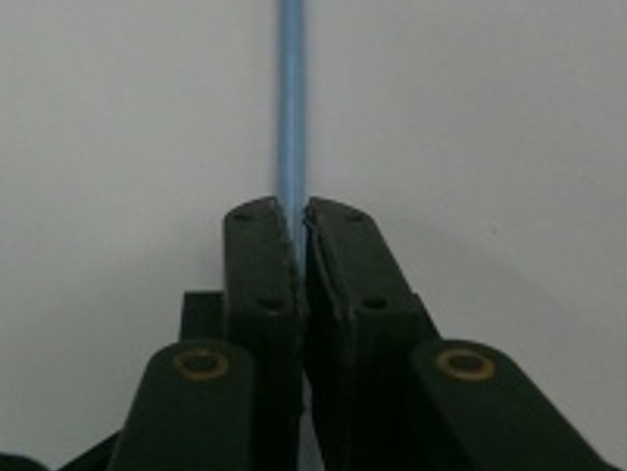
Question: How far away from the viewer does point (506, 88) sit?
A: 0.061 meters
B: 0.127 meters
C: 0.029 meters
Answer: B

Question: Estimate, in the real 3D scene, the distance from point (519, 301) to point (506, 88).
A: 0.069 meters
B: 0.039 meters
C: 0.122 meters
Answer: B

Question: i need the depth for point (145, 132)
A: 0.230 meters
B: 0.118 meters
Answer: B

Question: From this vantage point, how far off is point (38, 251)?
A: 0.111 meters
B: 0.074 meters
C: 0.165 meters
D: 0.246 meters
Answer: A

Question: Point (519, 301) — depth?
A: 0.115 meters
B: 0.242 meters
C: 0.080 meters
D: 0.167 meters
Answer: A

Question: How far into the scene is point (394, 213), counting from the camera?
A: 0.057 meters
B: 0.027 meters
C: 0.013 meters
D: 0.118 meters
Answer: D

Question: Quick sanity check: point (85, 219) more than 0.07 meters out from the camera?
A: No
B: Yes
Answer: B

Question: How far does the camera sit from point (363, 148)?
A: 0.121 meters
B: 0.248 meters
Answer: A

